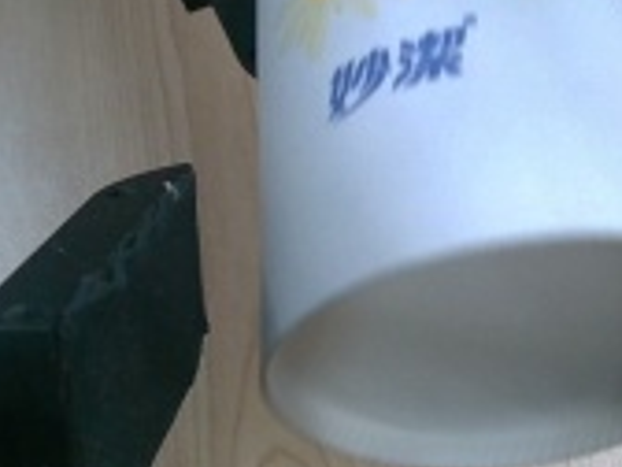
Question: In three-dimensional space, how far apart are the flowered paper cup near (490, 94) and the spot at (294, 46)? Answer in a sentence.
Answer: The direct distance between the flowered paper cup near (490, 94) and the spot at (294, 46) works out to 3.8 cm.

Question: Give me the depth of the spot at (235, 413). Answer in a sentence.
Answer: In camera coordinates, the spot at (235, 413) has a depth of 20.0 cm.

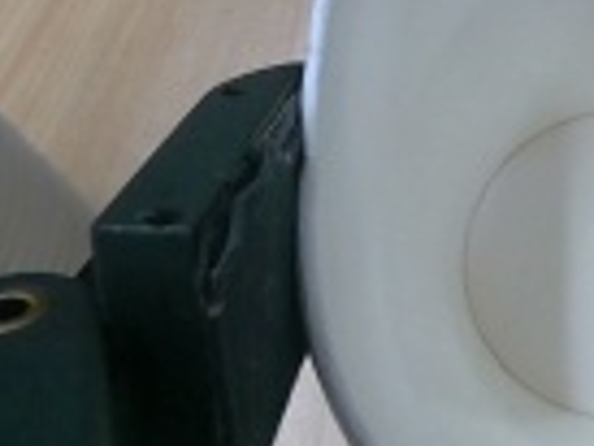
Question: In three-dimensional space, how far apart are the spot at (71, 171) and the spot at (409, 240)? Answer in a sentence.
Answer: The direct distance between the spot at (71, 171) and the spot at (409, 240) works out to 18.1 cm.

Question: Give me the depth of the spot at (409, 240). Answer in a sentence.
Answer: In camera coordinates, the spot at (409, 240) has a depth of 12.2 cm.

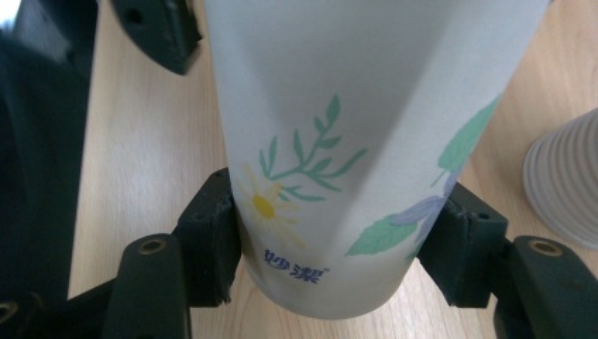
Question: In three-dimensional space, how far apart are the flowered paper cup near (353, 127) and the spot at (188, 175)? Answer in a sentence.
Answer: The direct distance between the flowered paper cup near (353, 127) and the spot at (188, 175) works out to 15.4 cm.

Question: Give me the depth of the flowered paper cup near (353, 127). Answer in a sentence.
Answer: In camera coordinates, the flowered paper cup near (353, 127) has a depth of 4.4 cm.

